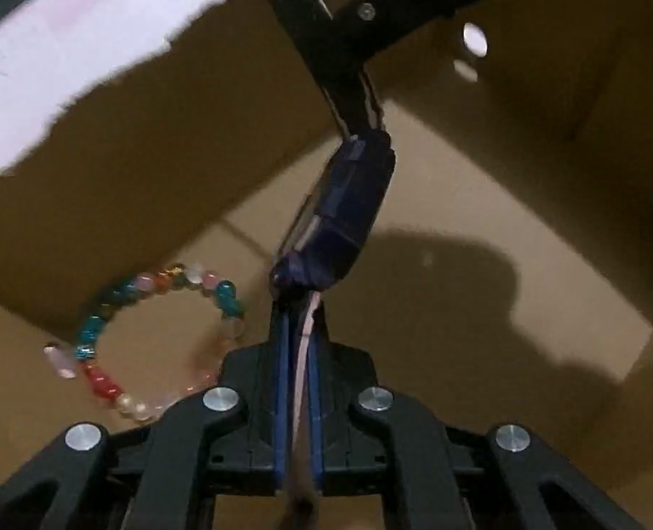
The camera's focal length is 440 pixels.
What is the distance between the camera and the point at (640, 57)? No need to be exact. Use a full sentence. From the viewpoint of this photo, the point at (640, 57) is 14 cm away.
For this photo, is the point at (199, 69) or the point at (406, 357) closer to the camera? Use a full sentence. Looking at the point at (199, 69) and the point at (406, 357), what sits nearer the lens is the point at (199, 69).
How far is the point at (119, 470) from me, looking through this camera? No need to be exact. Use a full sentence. In this image, the depth of the point at (119, 470) is roughly 7 cm.
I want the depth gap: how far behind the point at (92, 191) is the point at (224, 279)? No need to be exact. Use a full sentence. Seen from the camera, the point at (224, 279) lies further off than the point at (92, 191) by about 6 cm.
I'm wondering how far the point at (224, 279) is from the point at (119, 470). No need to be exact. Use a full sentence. As the crow flies, the point at (119, 470) to the point at (224, 279) is 15 cm.
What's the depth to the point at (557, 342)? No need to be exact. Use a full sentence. The distance between the camera and the point at (557, 342) comes out to 19 cm.
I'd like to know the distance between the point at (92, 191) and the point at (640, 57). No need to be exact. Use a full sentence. The real-world distance between the point at (92, 191) and the point at (640, 57) is approximately 25 cm.
